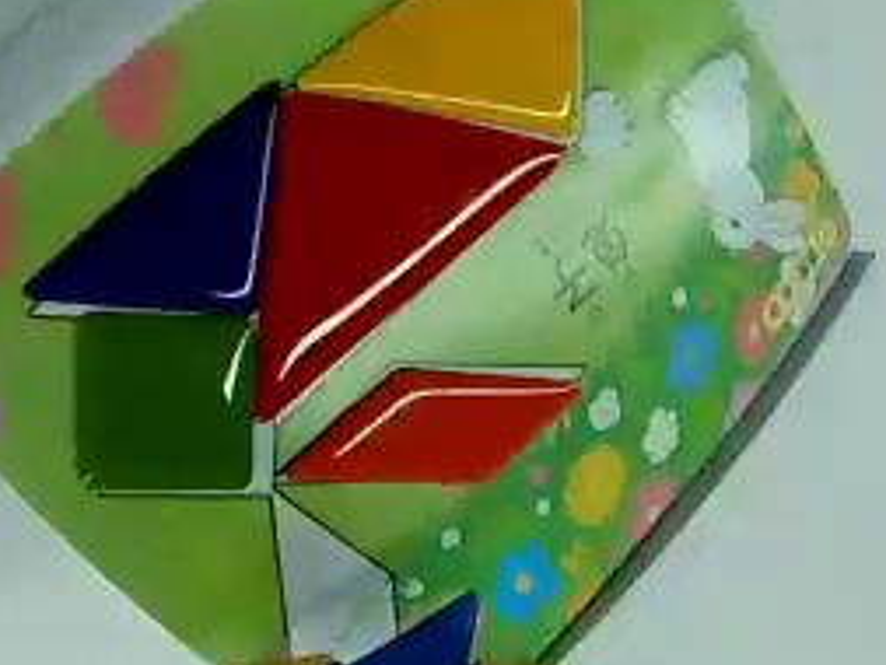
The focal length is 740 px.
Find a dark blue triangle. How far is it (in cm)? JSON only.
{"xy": [169, 246], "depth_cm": 13.0}
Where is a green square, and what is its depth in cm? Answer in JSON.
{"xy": [162, 383], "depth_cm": 13.2}
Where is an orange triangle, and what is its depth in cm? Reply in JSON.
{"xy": [481, 50], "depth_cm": 14.9}
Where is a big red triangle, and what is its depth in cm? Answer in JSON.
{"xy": [379, 194], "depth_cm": 14.4}
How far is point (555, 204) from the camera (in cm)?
16.0
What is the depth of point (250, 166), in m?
0.134
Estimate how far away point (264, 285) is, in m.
0.137
